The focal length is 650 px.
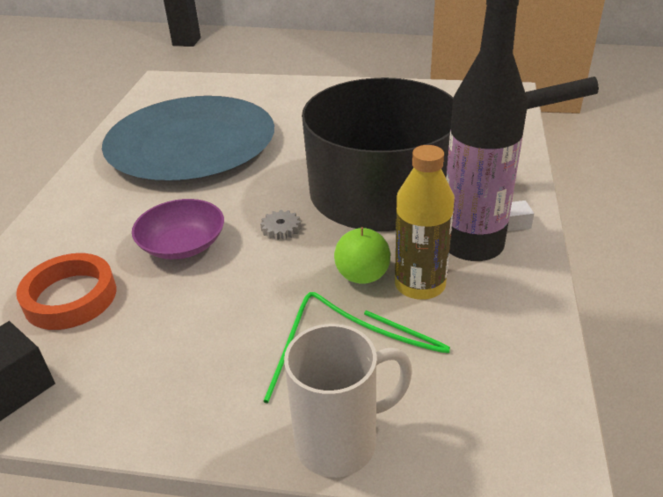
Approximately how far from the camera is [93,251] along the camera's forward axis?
80.7cm

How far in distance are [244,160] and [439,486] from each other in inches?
21.38

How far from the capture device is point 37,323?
701 millimetres

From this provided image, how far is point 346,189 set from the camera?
79.0 cm

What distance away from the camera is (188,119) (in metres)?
1.060

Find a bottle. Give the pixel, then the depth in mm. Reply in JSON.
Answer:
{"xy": [424, 227], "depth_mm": 655}

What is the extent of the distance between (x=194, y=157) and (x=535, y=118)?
53.0 cm

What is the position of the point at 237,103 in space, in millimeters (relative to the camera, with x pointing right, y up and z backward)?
(-153, 237, -1071)

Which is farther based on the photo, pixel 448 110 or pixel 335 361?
pixel 448 110

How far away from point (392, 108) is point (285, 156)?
0.172m

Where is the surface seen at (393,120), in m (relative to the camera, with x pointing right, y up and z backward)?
(0.088, 0.182, -0.929)

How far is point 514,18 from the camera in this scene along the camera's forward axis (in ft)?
2.018

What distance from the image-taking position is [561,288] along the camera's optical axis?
723 mm

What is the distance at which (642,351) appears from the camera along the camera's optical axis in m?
1.468

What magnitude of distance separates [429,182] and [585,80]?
1.004 feet

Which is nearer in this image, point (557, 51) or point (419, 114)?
point (419, 114)

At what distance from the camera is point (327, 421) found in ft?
1.655

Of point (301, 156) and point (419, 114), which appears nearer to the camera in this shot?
point (419, 114)

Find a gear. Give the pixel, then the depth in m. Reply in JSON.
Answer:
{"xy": [280, 224], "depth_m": 0.817}
